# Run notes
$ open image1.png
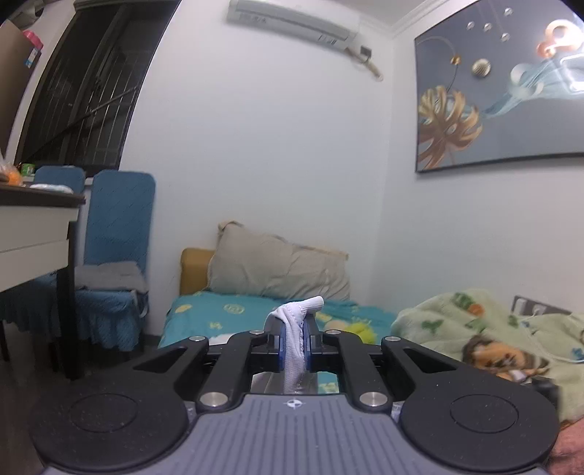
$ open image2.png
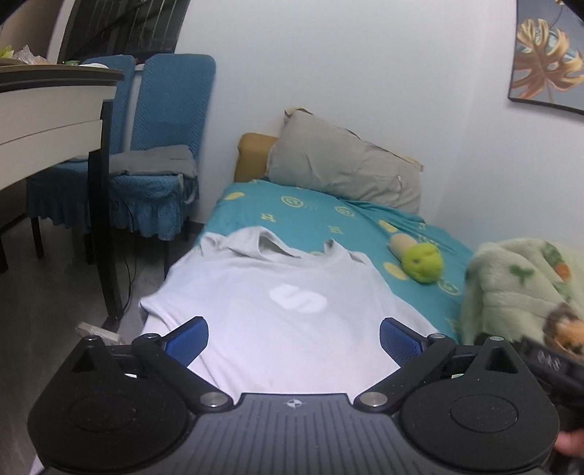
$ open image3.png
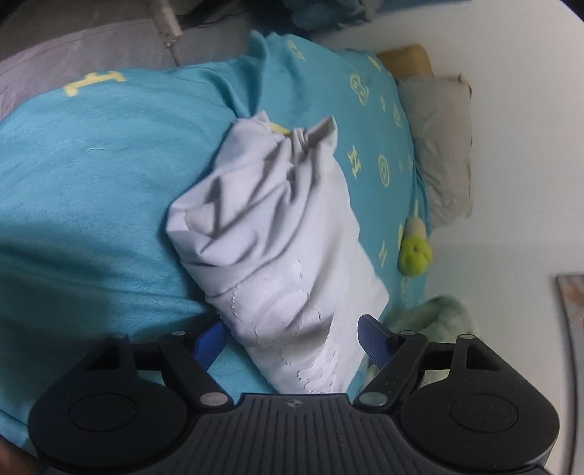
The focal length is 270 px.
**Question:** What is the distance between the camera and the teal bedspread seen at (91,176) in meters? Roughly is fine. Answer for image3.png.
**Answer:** 0.1 metres.

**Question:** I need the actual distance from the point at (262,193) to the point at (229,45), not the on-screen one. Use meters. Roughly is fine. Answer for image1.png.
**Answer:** 1.0 metres.

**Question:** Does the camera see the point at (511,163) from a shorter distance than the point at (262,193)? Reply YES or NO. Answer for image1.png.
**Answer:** YES.

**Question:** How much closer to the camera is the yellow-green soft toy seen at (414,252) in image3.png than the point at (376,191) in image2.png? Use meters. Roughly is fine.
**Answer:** 0.3 metres.

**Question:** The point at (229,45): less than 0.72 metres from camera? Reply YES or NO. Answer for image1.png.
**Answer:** NO.

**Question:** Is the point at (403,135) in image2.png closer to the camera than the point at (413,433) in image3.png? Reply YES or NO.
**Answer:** NO.

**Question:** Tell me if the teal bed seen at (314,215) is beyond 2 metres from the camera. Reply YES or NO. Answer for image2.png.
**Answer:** NO.

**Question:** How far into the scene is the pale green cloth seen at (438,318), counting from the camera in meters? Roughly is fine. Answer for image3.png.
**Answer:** 0.5 metres.

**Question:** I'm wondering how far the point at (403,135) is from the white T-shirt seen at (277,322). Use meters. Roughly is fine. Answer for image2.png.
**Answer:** 1.2 metres.

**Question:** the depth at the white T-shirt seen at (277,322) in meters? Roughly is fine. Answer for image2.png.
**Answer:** 0.4 metres.

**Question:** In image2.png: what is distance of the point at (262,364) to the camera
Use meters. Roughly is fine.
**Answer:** 0.3 metres.

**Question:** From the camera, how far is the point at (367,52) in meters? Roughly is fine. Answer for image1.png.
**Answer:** 1.5 metres.

